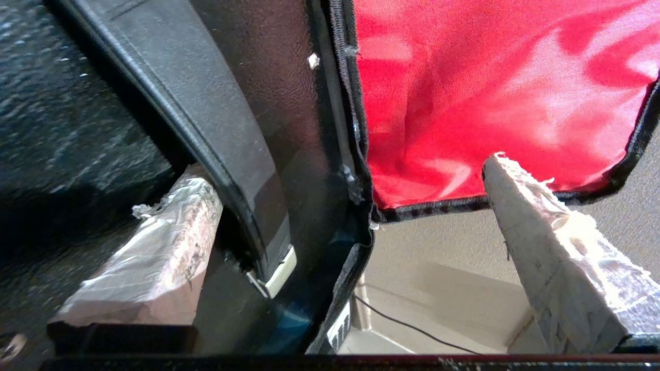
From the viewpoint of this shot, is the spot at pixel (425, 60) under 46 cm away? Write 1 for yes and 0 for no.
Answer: 1
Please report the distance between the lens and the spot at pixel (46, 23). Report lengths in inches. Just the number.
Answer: 3.3
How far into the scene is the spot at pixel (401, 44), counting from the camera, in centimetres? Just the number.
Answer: 18.9
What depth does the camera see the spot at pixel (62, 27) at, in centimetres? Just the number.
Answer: 8.5
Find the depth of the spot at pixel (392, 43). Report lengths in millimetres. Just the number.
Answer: 189
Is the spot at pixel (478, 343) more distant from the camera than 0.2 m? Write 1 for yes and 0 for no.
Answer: 1
